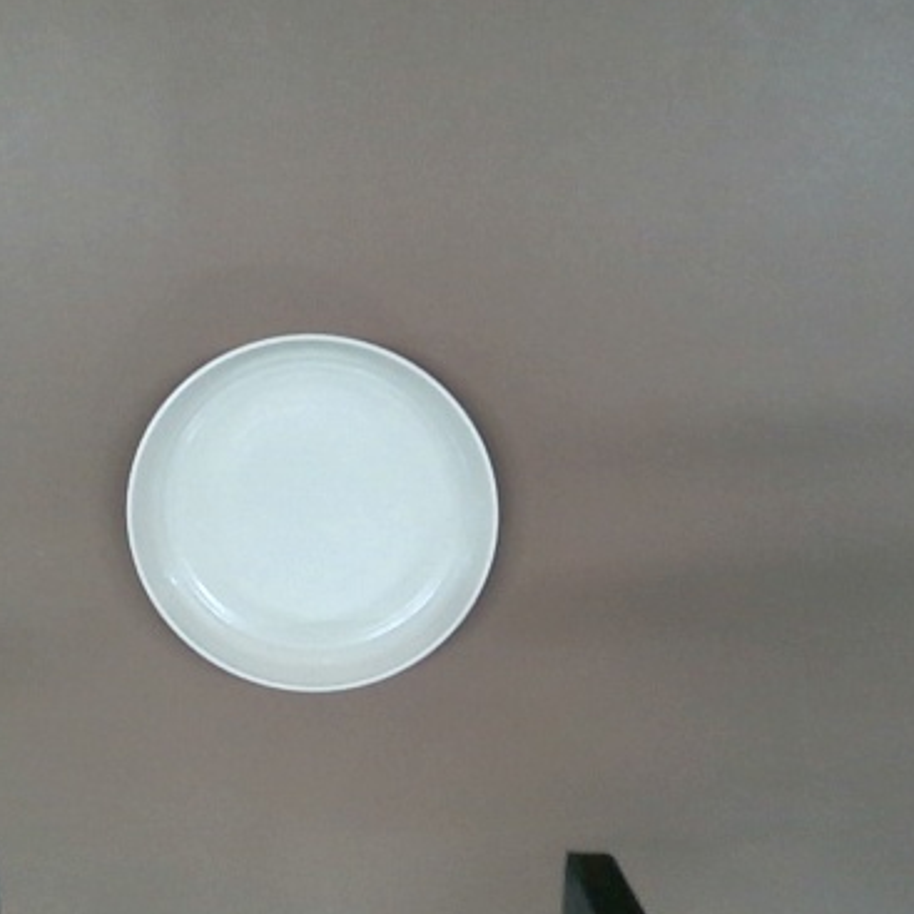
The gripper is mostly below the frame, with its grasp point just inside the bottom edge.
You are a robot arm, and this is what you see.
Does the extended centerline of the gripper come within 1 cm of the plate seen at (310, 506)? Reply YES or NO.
NO
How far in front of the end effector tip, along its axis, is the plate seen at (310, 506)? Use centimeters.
37.6
